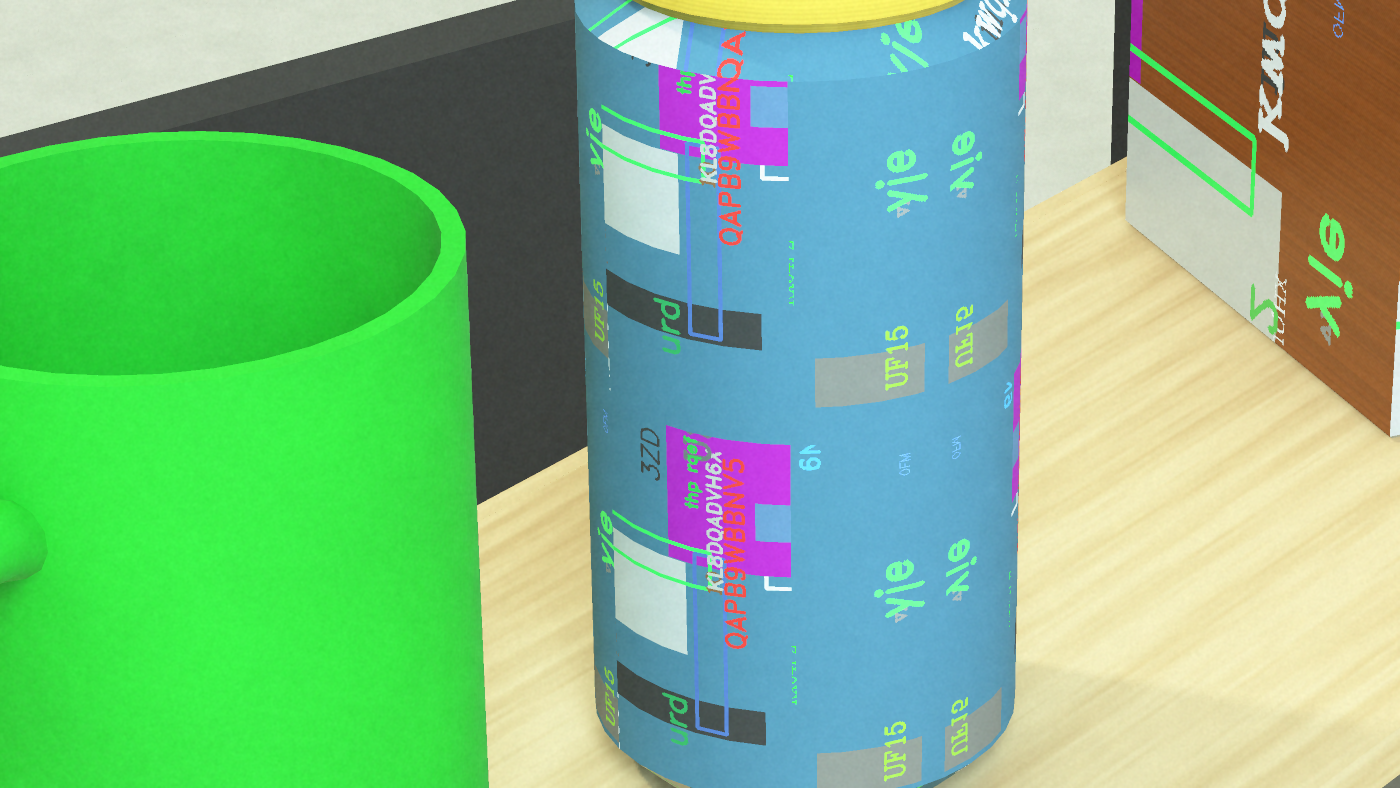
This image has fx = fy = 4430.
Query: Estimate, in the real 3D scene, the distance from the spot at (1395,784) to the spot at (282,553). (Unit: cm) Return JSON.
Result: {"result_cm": 43.8}
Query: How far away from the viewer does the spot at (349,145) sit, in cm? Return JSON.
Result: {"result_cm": 108.3}
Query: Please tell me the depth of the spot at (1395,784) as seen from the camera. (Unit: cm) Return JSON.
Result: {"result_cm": 91.3}
